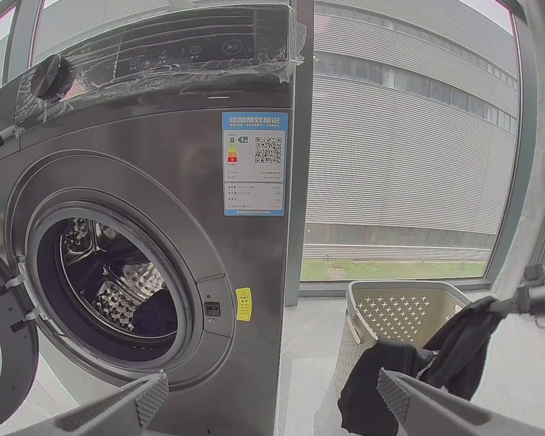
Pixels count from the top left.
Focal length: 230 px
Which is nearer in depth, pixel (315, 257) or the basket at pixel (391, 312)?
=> The basket at pixel (391, 312).
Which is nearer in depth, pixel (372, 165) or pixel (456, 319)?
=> Pixel (456, 319).
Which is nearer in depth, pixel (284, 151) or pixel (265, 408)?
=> Pixel (284, 151).
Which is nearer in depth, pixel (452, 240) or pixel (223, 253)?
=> Pixel (223, 253).
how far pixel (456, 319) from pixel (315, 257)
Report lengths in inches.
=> 31.7 in.
